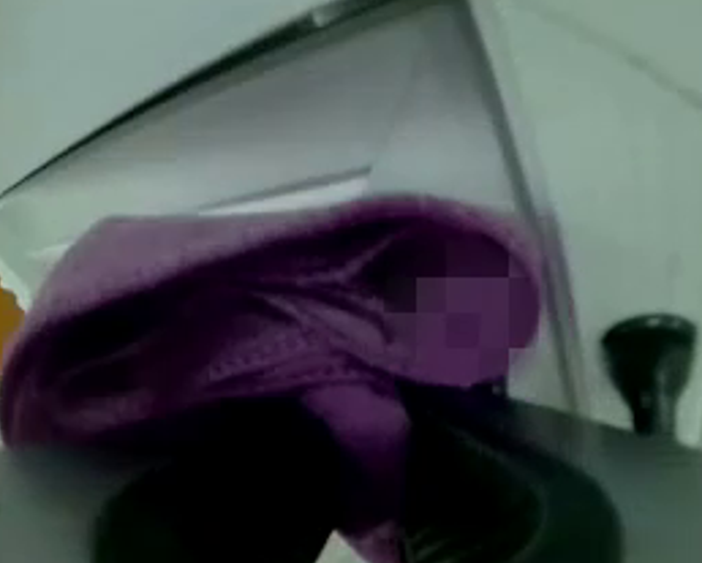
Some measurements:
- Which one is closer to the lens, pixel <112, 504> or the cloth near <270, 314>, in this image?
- Pixel <112, 504>
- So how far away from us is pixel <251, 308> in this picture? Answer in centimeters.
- About 10.2 cm
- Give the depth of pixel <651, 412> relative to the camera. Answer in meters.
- About 0.091 m
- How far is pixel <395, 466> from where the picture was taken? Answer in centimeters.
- About 10.7 cm
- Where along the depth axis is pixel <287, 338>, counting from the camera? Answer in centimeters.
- About 10.3 cm
